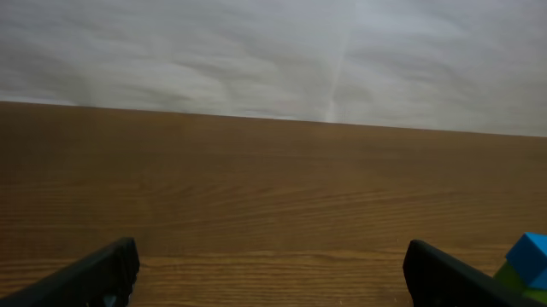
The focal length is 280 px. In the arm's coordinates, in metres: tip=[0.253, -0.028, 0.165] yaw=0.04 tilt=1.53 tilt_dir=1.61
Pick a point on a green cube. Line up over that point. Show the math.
Green cube: at (513, 280)
Where the gripper would land: below the image
Error right in the image ≈ 0.200 m
Error up in the image ≈ 0.077 m
Image right, in the arm's axes = (cos(yaw), sin(yaw)) = (cos(0.04), sin(0.04)) = (0.999, 0.040)
Image up, in the arm's axes = (-sin(yaw), cos(yaw)) = (-0.040, 0.999)
Move = error right * image right + error up * image up = 0.200 * (0.999, 0.040) + 0.077 * (-0.040, 0.999) = (0.197, 0.085) m
New position = tip + move = (0.253, -0.028) + (0.197, 0.085) = (0.450, 0.057) m
Distance to move = sqrt(0.197^2 + 0.085^2) = 0.215 m
Already lined up (within 0.02 m)? 0.215 >= 0.02, so no
